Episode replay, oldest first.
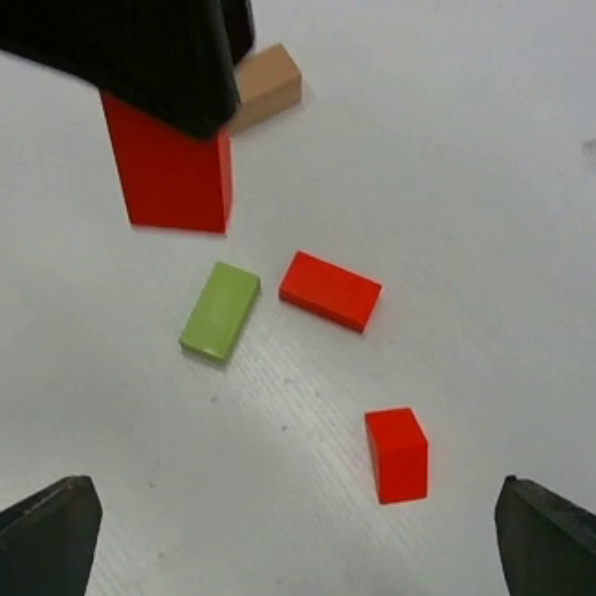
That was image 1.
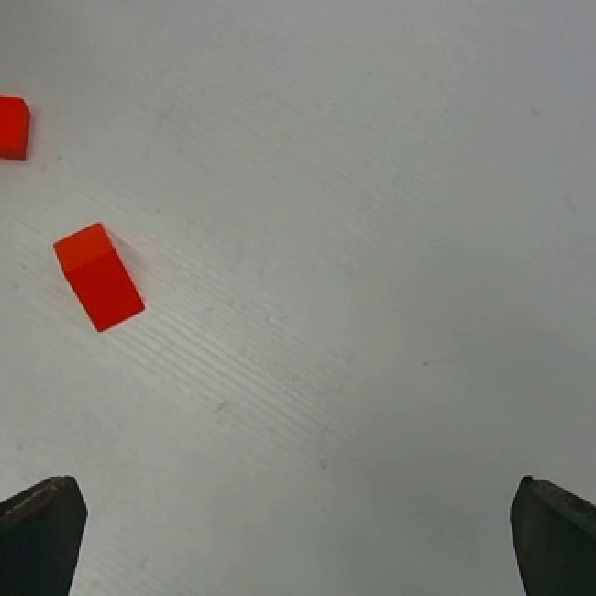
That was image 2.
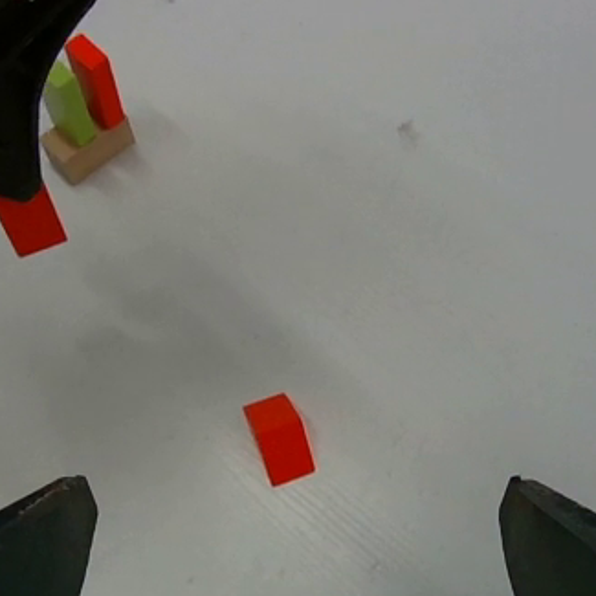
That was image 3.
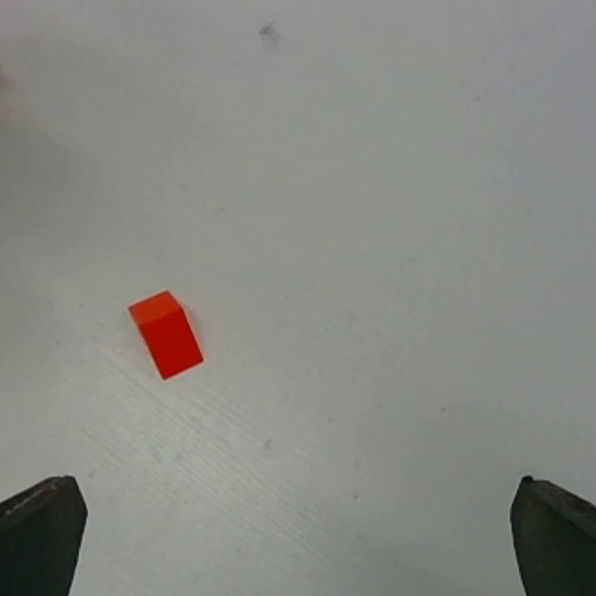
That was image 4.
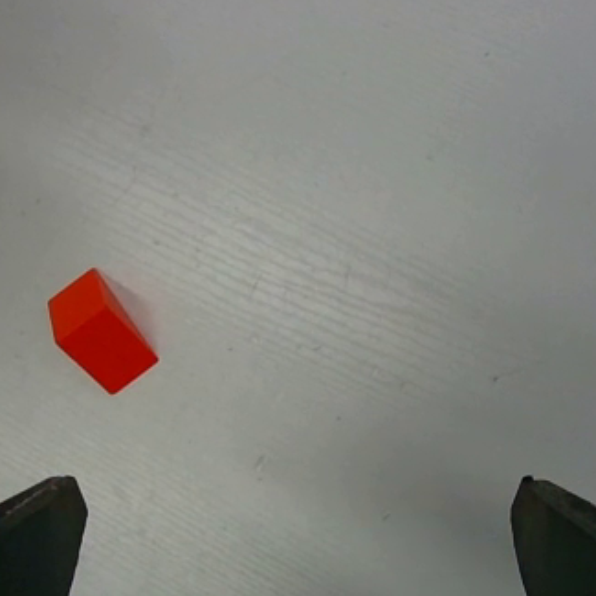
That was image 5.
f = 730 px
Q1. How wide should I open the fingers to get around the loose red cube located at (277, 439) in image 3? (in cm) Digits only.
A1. 2.6

